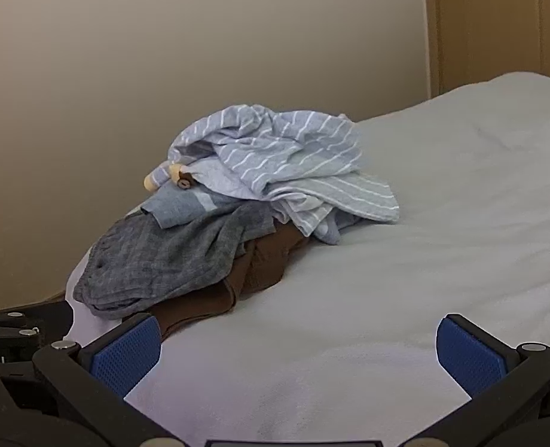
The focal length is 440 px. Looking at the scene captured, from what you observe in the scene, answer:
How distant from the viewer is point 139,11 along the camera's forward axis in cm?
133.6

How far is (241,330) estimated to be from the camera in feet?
1.312

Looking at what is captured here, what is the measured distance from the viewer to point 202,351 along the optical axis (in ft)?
1.270

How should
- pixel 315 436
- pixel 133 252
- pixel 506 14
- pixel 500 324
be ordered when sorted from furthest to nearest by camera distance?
pixel 506 14 → pixel 133 252 → pixel 500 324 → pixel 315 436

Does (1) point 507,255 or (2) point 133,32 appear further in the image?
(2) point 133,32

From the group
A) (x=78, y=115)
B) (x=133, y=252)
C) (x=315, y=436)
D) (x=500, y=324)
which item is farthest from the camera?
(x=78, y=115)

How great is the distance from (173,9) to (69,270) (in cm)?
98.8

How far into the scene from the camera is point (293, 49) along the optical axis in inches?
69.81

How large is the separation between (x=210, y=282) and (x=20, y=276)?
123.4 cm

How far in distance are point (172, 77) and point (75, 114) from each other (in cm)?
37.2

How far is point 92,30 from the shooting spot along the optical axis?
4.134 ft

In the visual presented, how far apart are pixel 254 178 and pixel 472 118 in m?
0.639

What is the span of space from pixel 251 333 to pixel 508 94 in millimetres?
1020

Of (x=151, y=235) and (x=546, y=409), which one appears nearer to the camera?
(x=546, y=409)

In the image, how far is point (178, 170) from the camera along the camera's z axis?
471 millimetres

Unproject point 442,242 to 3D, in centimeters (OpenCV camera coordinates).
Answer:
(19.9, 2.3, 50.4)

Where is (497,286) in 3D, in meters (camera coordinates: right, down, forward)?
(0.229, 0.065, 0.415)

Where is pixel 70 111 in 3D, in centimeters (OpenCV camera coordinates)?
(-66.6, -36.0, 130.3)

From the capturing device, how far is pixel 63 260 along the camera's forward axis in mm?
1430

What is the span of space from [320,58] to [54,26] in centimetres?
114.4

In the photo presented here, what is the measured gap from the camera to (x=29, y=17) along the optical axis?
1.117 m

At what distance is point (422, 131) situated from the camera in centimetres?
84.8
